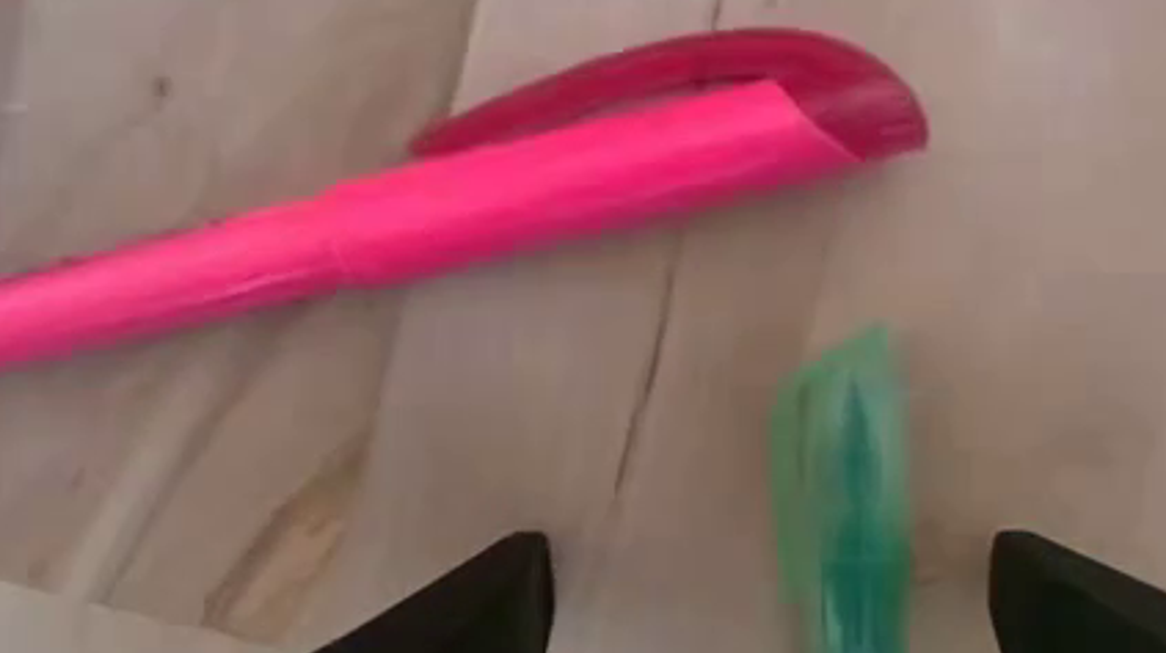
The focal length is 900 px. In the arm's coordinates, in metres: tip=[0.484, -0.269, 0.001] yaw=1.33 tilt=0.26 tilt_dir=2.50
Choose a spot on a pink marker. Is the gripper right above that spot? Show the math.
Pink marker: pixel (803, 111)
Spot straight below the gripper: (779, 580)
Offset right in the image ≈ -0.001 m
Offset up in the image ≈ 0.051 m
Image right, in the arm's axes = (cos(yaw), sin(yaw)) = (cos(1.33), sin(1.33)) = (0.238, 0.971)
Image up, in the arm's axes = (-sin(yaw), cos(yaw)) = (-0.971, 0.238)
Move = offset right * image right + offset up * image up = -0.001 * (0.238, 0.971) + 0.051 * (-0.971, 0.238) = (-0.050, 0.011) m
Goal = tip + move = (0.484, -0.269) + (-0.050, 0.011) = (0.434, -0.258) m
Length of the move = sqrt((-0.050)^2 + 0.011^2) = 0.051 m
Lined up (within 0.02 m)? 0.051 >= 0.02, so no
